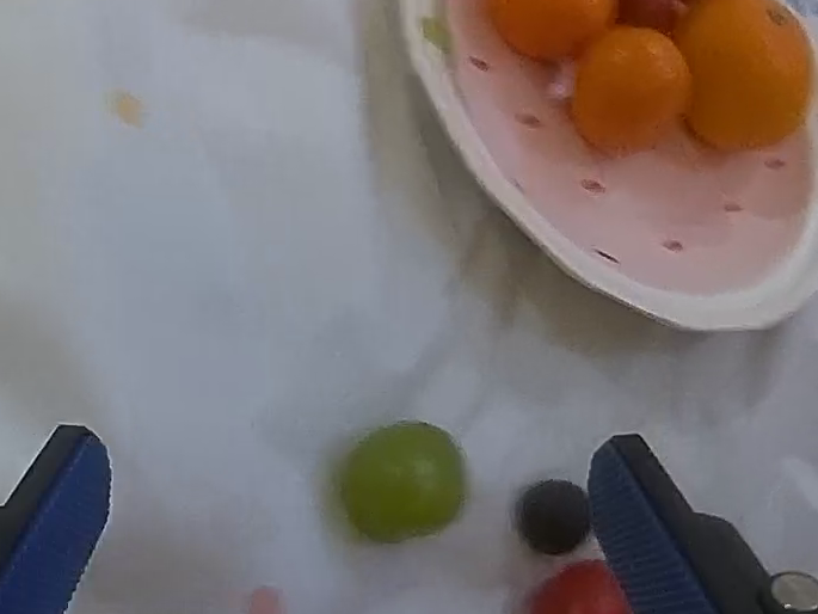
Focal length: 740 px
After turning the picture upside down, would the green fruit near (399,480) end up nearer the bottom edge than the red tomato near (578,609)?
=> Yes
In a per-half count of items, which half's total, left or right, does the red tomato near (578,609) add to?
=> Right
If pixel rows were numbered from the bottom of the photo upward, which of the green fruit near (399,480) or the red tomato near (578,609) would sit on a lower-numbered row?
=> The red tomato
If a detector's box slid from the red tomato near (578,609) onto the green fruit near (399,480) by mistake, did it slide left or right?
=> Left
